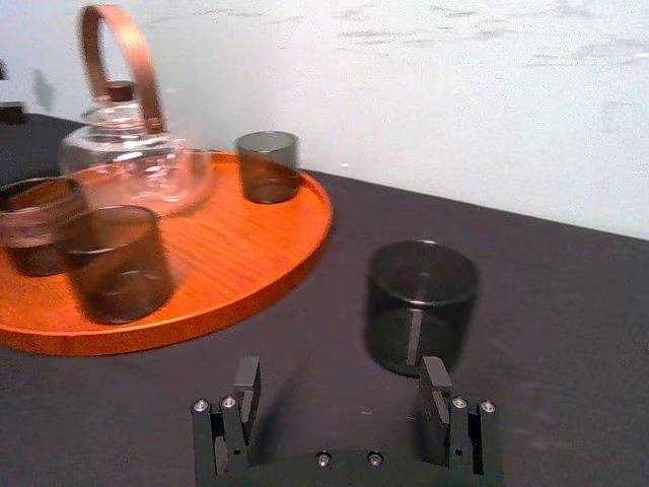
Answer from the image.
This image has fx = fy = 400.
Point x=363, y=214 has a depth from the camera of 41.5 cm.
Along the camera's viewing axis, point x=167, y=193 is 38.0 cm out.
Given point x=32, y=237 and point x=109, y=43, the farther one from the lens is point x=109, y=43.
The distance separating point x=167, y=193 and point x=363, y=214 is roughly 19.4 cm.
The picture puts point x=71, y=371 at a depth of 24.1 cm.
